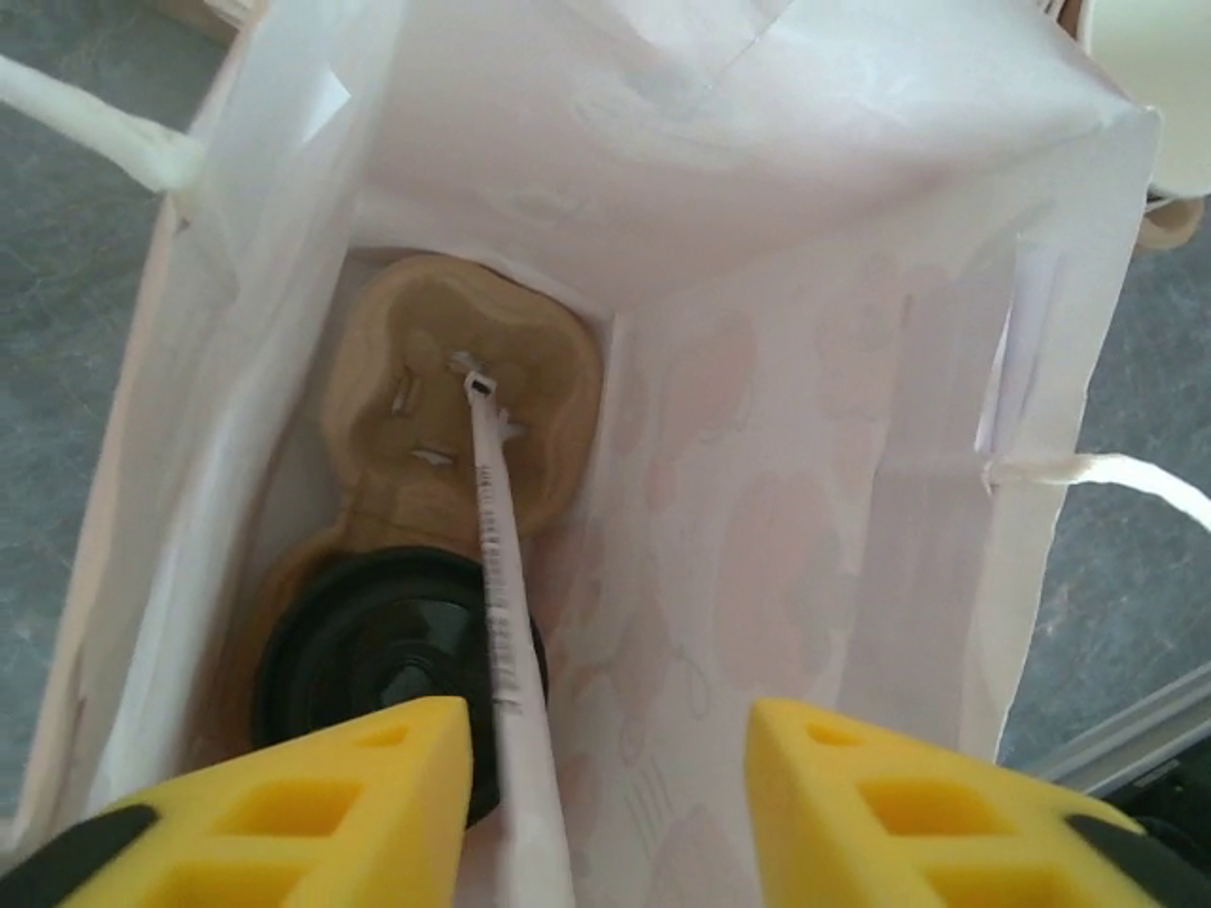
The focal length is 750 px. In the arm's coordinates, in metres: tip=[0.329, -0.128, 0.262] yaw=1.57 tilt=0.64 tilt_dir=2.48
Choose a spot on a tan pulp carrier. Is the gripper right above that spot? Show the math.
Tan pulp carrier: at (464, 379)
Where the gripper would land: (417, 591)
Gap right in the image: about 0.039 m
Gap up in the image: about 0.079 m
Image right, in the arm's axes = (cos(yaw), sin(yaw)) = (cos(1.57), sin(1.57)) = (0.001, 1.000)
Image up, in the arm's axes = (-sin(yaw), cos(yaw)) = (-1.000, 0.001)
Move = gap right * image right + gap up * image up = 0.039 * (0.001, 1.000) + 0.079 * (-1.000, 0.001) = (-0.079, 0.039) m
New position = tip + move = (0.329, -0.128) + (-0.079, 0.039) = (0.250, -0.089) m
Distance to move = sqrt((-0.079)^2 + 0.039^2) = 0.088 m
Lined up (within 0.02 m)? 0.088 >= 0.02, so no
